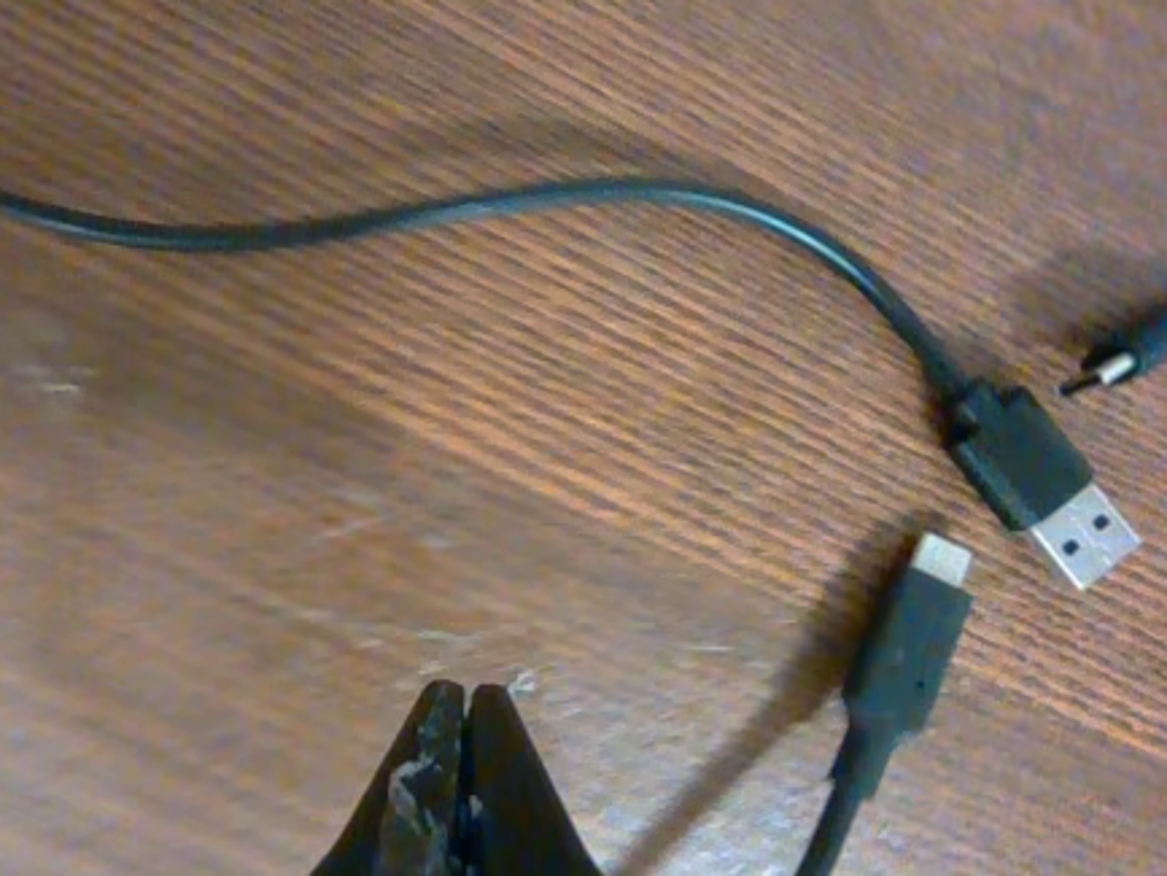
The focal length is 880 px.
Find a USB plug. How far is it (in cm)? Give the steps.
Pixel: (1025, 467)
Opposite edges: (965, 394), (1108, 569)
Span in pixels = √((1108 − 965)² + (569 − 394)²) = 226 px
Physical span ≈ 3.6 cm
Depth = focal length × physical span / span in pixels = 880 × 3.6 / 226 = 14.0 cm
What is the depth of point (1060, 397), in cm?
14.6
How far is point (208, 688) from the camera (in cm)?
13.2
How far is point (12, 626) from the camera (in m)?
0.129
